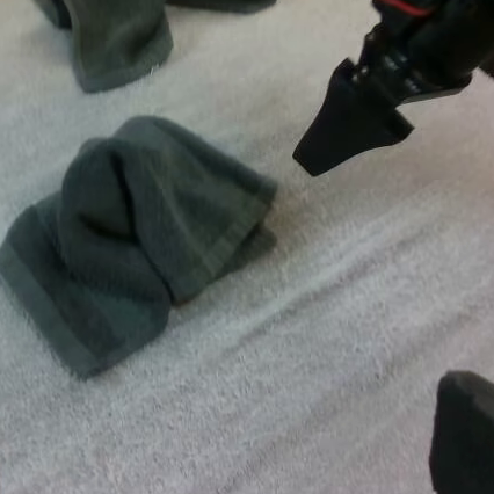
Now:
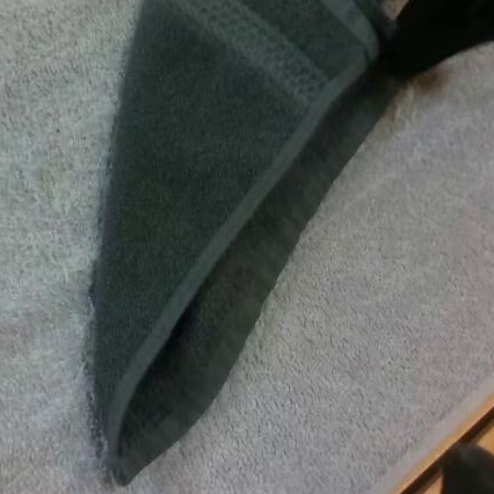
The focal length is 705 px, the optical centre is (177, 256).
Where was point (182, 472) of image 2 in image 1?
out of view
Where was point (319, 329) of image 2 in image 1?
out of view
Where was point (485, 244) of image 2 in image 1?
out of view
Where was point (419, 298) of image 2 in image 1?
out of view
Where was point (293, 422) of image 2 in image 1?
out of view
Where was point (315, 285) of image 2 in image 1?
out of view
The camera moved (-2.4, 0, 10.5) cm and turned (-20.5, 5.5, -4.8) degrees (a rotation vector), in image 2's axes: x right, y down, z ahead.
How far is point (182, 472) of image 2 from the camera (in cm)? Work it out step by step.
In image 1: out of view, so can't triangulate
Depth by eye ≈ 31.5 cm
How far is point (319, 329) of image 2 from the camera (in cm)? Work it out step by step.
In image 1: out of view, so can't triangulate
Depth by eye ≈ 34.4 cm
